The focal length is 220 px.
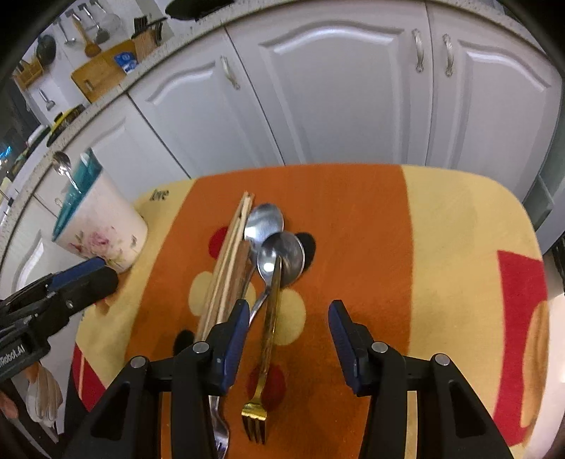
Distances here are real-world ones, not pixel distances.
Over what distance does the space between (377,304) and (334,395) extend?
6.7 cm

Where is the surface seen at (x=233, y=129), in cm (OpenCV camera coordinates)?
(-15.9, -37.6, 58.9)

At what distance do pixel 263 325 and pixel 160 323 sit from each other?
0.369ft

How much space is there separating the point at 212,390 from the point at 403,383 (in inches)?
2.69

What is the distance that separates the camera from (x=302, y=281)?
6.32 inches

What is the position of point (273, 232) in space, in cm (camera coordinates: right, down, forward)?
(-0.9, -1.5, 17.3)

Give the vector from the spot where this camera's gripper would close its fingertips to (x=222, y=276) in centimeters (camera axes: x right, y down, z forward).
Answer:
(-5.4, -1.5, 5.0)

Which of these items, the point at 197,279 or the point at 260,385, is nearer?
the point at 260,385

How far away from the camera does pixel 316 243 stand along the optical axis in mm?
173

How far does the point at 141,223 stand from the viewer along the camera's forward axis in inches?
10.06

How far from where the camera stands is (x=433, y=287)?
0.126 m

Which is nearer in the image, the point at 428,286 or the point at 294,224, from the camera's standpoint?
the point at 428,286

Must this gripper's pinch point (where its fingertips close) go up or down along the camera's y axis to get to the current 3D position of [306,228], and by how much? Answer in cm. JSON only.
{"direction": "up", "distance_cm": 5.6}

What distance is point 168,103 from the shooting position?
1.675 feet

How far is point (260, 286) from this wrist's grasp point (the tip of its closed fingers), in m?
0.045

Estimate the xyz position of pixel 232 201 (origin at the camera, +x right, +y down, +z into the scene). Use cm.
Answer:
(-5.8, -5.5, 23.2)

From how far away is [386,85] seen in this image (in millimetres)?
347

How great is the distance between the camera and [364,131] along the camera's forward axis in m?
0.485

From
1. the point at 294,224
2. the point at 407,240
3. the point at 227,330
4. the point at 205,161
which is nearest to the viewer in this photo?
the point at 227,330

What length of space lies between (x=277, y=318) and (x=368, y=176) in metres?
0.153

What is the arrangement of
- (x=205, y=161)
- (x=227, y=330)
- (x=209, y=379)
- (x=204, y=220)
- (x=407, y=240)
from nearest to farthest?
(x=209, y=379) < (x=227, y=330) < (x=407, y=240) < (x=204, y=220) < (x=205, y=161)

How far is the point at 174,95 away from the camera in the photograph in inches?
19.02

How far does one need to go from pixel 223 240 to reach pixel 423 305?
18.1 cm

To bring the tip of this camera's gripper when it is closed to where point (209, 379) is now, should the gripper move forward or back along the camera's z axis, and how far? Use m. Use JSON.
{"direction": "back", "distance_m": 0.062}

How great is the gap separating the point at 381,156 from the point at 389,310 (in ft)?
1.812

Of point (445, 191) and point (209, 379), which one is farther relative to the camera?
point (445, 191)

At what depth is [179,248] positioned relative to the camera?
0.729 ft
